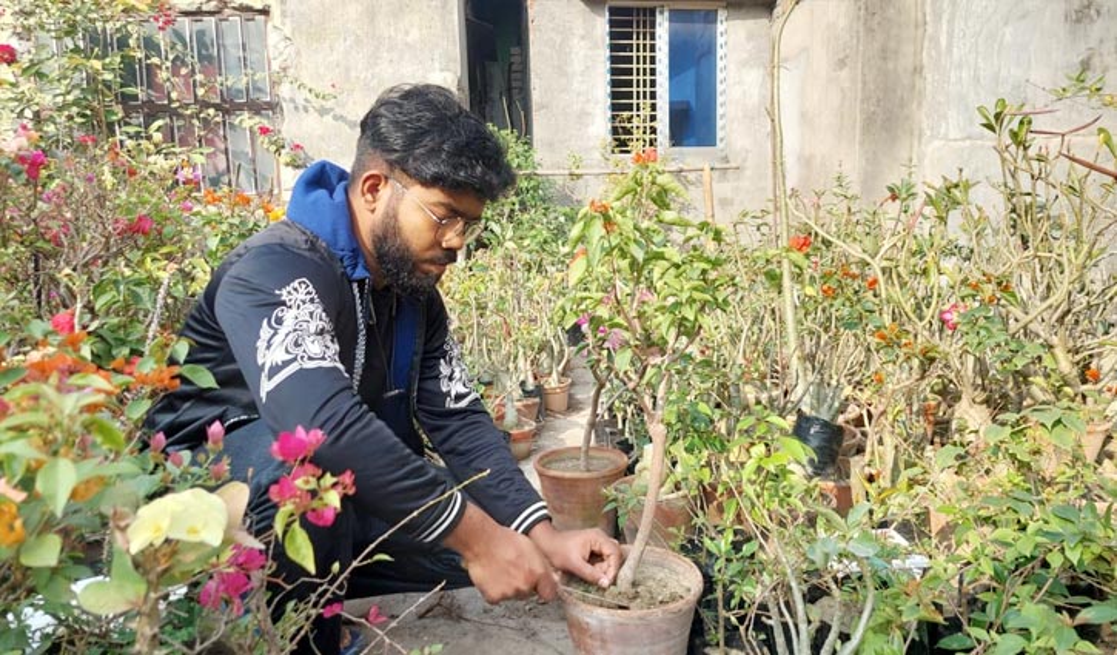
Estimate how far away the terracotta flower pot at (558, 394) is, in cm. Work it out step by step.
Edges: (557, 379), (557, 414)
Actual span: about 20.6 cm
Span in pixels = 414 - 379 = 35 px
Focal length: about 800 px
Distance from the camera = focal length * actual span / span in pixels = 800 * 20.6 / 35 = 470.9 cm
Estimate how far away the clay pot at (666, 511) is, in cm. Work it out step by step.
Edges: (620, 510), (692, 510)
Actual span: about 23.6 cm
Span in pixels = 692 - 620 = 72 px
Distance from the camera = focal length * actual span / span in pixels = 800 * 23.6 / 72 = 262.2 cm
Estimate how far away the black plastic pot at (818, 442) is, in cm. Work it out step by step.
Edges: (817, 416), (817, 476)
Actual span: about 21.1 cm
Span in pixels = 476 - 416 = 60 px
Distance from the camera = focal length * actual span / span in pixels = 800 * 21.1 / 60 = 281.3 cm
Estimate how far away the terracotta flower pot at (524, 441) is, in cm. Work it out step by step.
Edges: (521, 417), (521, 460)
Actual span: about 20.7 cm
Span in pixels = 460 - 417 = 43 px
Distance from the camera = focal length * actual span / span in pixels = 800 * 20.7 / 43 = 385.1 cm
